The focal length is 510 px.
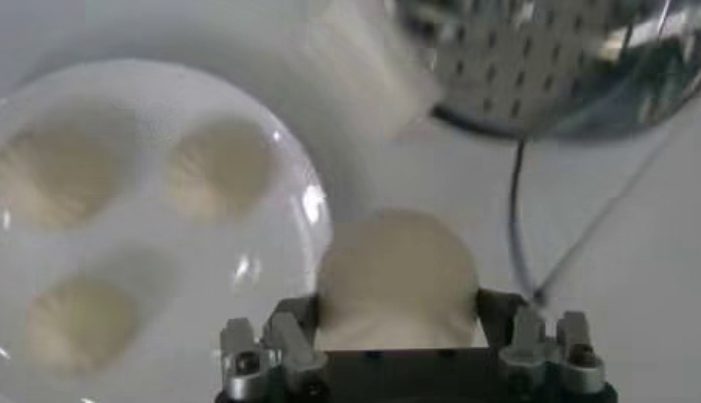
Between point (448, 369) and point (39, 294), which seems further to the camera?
point (39, 294)

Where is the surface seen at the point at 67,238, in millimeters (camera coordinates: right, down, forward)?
(-225, 30, 424)

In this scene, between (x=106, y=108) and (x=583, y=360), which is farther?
(x=106, y=108)

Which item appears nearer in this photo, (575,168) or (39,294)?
(39,294)

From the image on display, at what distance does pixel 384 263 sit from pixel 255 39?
11.30 inches

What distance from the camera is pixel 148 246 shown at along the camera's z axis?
0.441m

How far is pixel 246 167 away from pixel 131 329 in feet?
0.540

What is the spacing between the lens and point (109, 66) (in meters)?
0.397

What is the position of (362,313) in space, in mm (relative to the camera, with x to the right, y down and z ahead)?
(6, 49, 225)

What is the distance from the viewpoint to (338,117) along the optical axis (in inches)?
18.50

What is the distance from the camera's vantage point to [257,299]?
1.535 ft

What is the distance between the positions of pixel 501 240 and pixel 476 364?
0.393 meters

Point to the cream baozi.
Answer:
[398,277]

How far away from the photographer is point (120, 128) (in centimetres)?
41.8

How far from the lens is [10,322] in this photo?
0.414 meters

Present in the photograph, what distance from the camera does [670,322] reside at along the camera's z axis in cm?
59.1

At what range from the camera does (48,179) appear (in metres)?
0.408

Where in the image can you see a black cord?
(515, 195)

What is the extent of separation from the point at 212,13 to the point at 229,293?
0.240m
